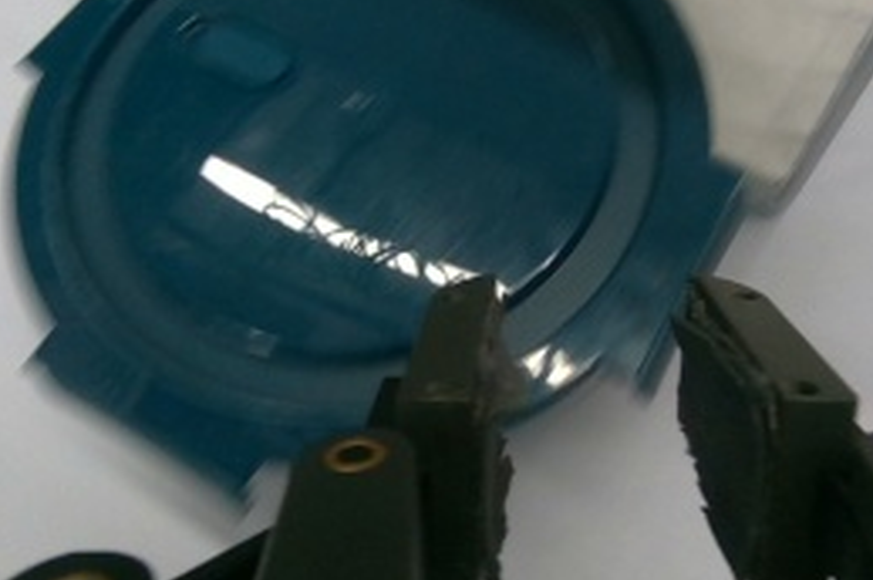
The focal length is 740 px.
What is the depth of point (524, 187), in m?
0.151
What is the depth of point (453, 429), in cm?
7.5
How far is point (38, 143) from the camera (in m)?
0.154
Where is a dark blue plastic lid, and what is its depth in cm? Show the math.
Position in the image: (372, 99)
Opposite edges: (23, 245), (696, 74)
Apparent size = sqrt((696 - 23)^2 + (245 - 74)^2) = 694 px
Actual size ≈ 14.4 cm
Distance from the camera = focal length * actual size / apparent size = 740 * 14.4 / 694 = 15.4 cm
